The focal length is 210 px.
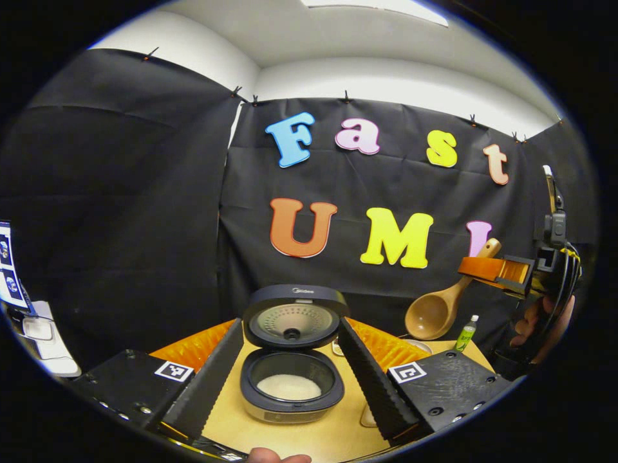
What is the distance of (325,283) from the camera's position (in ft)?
2.98

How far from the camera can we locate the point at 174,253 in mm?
737

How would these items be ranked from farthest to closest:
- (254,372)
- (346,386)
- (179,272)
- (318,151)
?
(318,151)
(179,272)
(346,386)
(254,372)

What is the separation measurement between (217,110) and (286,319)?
3.614 feet

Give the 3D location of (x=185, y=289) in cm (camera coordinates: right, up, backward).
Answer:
(-56.1, -30.3, -78.4)

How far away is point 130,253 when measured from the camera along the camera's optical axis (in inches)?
21.63

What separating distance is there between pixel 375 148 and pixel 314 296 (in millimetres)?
862

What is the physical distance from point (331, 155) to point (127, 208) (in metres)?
0.93

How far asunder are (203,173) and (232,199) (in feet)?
0.68

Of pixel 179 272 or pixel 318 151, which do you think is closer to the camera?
pixel 179 272

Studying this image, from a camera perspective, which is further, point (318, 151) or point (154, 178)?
point (318, 151)

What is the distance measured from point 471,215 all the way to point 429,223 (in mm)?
266

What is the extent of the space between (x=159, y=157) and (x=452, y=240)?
1363mm

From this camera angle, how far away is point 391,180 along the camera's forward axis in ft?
2.89

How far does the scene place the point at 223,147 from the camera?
91.2 cm

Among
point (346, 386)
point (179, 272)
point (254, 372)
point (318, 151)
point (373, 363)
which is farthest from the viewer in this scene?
point (318, 151)

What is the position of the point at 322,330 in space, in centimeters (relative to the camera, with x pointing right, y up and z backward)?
(3.2, -25.2, -41.4)

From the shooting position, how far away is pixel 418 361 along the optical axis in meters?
0.07

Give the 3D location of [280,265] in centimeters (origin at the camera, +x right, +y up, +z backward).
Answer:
(-13.3, -18.3, -93.9)

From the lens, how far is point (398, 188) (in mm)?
877

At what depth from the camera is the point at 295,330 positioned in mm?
403

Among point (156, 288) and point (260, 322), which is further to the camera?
point (156, 288)

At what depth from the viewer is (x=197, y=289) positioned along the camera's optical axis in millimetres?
843
